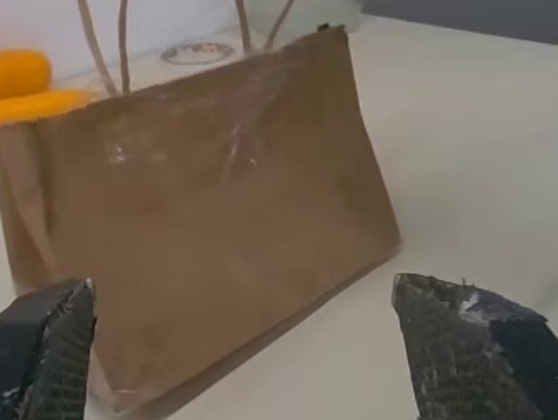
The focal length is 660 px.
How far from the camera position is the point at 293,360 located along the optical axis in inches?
12.26

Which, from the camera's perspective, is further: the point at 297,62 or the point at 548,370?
the point at 297,62

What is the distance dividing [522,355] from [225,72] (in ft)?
0.864

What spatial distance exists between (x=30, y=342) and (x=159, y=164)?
0.757 feet

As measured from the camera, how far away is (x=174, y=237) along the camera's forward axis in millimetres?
299

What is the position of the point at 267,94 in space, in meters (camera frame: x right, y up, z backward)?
(-0.007, 0.058, -0.337)

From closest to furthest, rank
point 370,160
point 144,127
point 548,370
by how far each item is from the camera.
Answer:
point 548,370
point 144,127
point 370,160

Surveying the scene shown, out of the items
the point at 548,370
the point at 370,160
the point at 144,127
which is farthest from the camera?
the point at 370,160

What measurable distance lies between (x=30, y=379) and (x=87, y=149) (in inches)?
8.75

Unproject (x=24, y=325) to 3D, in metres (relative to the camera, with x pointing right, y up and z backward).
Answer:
(-0.030, -0.014, -0.074)

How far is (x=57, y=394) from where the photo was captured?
0.074 meters

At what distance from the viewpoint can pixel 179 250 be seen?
0.298 metres

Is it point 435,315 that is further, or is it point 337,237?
point 337,237

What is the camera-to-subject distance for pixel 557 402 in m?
0.069

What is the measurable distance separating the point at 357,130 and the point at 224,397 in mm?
169

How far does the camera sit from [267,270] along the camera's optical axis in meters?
0.328

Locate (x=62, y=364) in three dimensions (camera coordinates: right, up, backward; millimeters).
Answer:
(-26, -19, -77)

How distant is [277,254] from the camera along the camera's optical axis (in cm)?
33.4

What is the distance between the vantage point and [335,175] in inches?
14.43

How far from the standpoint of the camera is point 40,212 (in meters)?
0.259

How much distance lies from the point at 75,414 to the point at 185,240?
220 mm

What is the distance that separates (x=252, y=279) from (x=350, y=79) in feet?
0.421
